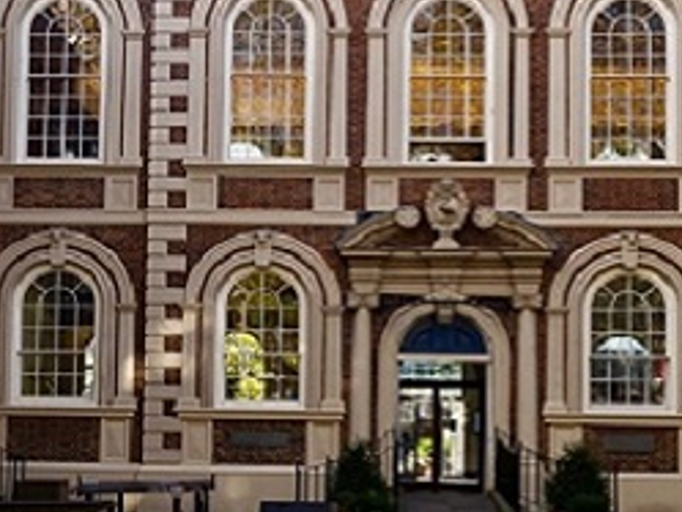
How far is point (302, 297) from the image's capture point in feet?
89.3

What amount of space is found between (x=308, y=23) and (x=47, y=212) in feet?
13.7

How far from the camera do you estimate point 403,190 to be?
27.1m

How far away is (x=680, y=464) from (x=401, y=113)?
5.72 meters

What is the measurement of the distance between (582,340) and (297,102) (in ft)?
15.8

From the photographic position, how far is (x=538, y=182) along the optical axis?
2701 centimetres

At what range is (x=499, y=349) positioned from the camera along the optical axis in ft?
88.3

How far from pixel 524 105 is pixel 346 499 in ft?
31.9

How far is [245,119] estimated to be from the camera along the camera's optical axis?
27586mm

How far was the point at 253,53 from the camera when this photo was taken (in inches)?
1087

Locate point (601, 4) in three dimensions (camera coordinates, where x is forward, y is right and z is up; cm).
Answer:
(2715, 337, 327)

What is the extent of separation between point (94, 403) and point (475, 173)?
5.75m

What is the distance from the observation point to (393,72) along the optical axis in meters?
27.3

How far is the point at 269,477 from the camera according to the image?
26933mm

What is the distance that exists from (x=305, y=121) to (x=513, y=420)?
15.4 feet

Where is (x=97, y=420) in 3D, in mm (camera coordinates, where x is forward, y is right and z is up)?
(27427, -3123, -2107)

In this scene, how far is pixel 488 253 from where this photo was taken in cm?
2665

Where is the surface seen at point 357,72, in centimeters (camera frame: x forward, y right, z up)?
(2728, 21, 237)
